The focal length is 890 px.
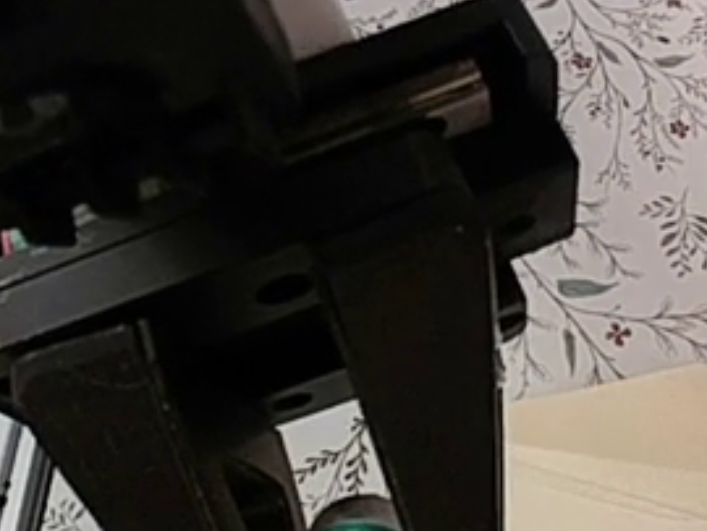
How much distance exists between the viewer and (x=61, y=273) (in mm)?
113

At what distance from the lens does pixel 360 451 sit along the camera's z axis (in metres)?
0.451

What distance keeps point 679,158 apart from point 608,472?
8.76 inches

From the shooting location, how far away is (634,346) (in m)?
0.469

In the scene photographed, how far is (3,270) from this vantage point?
0.116 m

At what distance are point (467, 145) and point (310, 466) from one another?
34.6 centimetres

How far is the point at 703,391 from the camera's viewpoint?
0.411m

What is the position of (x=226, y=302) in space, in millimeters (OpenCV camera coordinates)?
(-16, 5, 114)

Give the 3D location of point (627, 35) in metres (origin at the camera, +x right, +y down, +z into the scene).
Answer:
(0.203, -0.166, 0.621)

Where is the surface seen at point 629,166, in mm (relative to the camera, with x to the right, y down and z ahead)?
(175, -61, 546)

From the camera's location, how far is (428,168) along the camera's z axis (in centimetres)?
10.9

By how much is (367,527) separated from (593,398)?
1.085ft

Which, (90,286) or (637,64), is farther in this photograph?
(637,64)

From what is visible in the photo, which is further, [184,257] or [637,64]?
[637,64]

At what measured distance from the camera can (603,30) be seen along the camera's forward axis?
626 millimetres

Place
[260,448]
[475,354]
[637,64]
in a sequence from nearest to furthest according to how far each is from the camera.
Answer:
1. [475,354]
2. [260,448]
3. [637,64]

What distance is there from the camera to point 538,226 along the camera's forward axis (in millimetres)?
147

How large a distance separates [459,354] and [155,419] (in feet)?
0.121

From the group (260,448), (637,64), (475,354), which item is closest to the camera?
(475,354)

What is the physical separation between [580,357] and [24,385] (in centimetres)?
40.0

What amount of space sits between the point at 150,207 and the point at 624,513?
1.182 ft

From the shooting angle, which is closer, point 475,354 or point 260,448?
point 475,354

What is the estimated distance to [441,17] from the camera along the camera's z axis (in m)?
0.117
